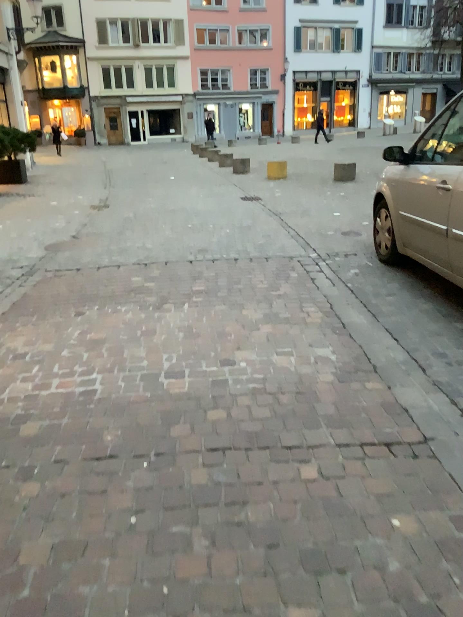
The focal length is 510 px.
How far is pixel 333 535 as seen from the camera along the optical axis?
1696mm

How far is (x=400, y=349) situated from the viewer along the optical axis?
3.13m

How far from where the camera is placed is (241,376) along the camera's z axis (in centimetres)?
284

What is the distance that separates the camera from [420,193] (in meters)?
3.72

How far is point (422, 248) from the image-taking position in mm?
3893

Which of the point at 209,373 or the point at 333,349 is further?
the point at 333,349

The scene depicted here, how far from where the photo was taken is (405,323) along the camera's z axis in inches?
139

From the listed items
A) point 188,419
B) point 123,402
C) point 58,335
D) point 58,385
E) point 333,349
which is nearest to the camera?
point 188,419

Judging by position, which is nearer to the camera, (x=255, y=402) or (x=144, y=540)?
(x=144, y=540)

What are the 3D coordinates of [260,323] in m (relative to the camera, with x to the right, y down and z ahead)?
(0.21, 0.10, 3.62)

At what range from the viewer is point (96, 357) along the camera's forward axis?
3.18 m

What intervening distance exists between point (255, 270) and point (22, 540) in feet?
11.4

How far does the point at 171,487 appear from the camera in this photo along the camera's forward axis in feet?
6.41

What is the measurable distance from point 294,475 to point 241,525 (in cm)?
34

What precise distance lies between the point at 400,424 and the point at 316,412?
15.1 inches

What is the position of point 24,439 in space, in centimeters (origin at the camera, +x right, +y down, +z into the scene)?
(-94, 59, 234)

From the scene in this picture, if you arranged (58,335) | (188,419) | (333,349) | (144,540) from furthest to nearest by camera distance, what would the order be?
(58,335) > (333,349) > (188,419) > (144,540)

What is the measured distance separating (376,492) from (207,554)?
0.67m

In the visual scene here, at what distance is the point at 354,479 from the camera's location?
6.47 ft

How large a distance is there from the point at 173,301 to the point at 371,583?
2.92m

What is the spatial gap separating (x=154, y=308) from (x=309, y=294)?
125 cm

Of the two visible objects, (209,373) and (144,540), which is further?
(209,373)

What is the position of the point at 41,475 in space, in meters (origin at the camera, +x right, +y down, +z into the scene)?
(-0.76, 0.67, 2.07)
